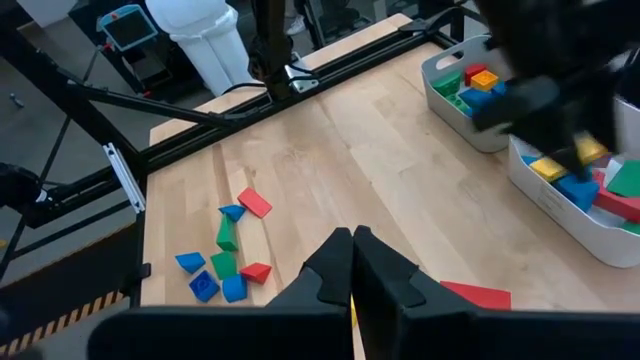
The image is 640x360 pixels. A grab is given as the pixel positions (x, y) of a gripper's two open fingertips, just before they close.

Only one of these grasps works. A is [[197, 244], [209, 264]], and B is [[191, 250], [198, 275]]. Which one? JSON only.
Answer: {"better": "B", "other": "slips"}

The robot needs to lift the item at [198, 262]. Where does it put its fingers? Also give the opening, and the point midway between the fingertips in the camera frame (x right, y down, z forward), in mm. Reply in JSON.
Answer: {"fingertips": [[185, 252], [197, 277]], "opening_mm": 63, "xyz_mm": [-215, 135, 531]}

